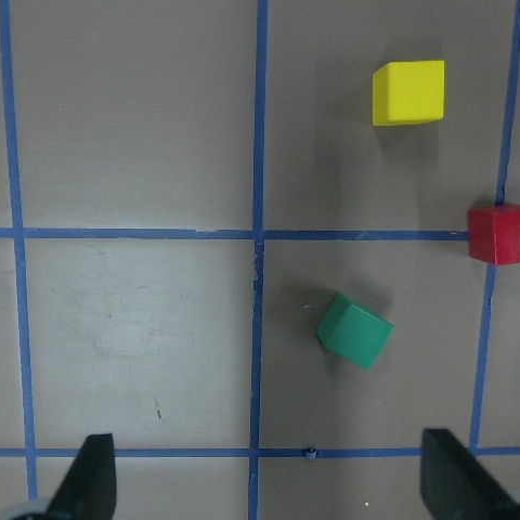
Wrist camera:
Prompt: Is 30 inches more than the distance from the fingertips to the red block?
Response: Yes

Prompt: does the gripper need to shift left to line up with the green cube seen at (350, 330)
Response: No

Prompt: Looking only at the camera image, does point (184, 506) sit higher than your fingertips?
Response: No.

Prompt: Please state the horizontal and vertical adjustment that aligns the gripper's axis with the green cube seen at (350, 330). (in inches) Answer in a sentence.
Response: Move the gripper 4.0 inches right and 1.6 inches down.

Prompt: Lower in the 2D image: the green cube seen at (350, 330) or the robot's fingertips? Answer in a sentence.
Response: In the 2D image, the robot's fingertips appear lower than the green cube seen at (350, 330).

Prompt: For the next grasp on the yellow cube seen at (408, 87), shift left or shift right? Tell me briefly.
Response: right

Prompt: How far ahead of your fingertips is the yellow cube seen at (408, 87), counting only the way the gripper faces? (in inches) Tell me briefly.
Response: Estimated 11.7 inches.

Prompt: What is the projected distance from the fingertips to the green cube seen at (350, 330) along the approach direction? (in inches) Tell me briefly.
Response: Around 12.1 inches to go.

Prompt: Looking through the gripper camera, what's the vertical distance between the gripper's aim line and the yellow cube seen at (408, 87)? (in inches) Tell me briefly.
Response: Looks like 6.9 inches up.

